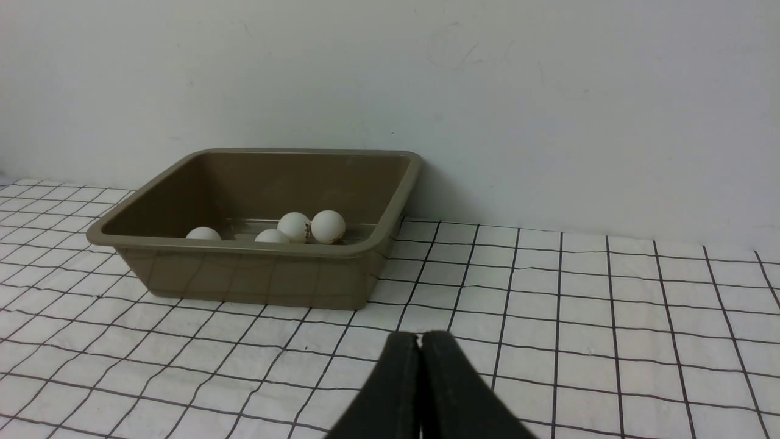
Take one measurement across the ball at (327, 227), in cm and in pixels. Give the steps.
Real span ≈ 3.9 cm
Edges: (311, 227), (345, 227)
Apparent span = 345 − 311 = 34 px
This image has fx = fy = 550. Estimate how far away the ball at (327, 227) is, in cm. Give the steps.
Depth = focal length × real span ÷ apparent span = 550 × 3.9 ÷ 34 = 63.1 cm
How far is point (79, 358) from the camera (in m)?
0.52
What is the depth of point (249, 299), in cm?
56.6
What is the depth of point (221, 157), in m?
0.70
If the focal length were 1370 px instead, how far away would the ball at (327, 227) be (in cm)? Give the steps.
Depth = focal length × real span ÷ apparent span = 1370 × 3.9 ÷ 34 = 157.1 cm
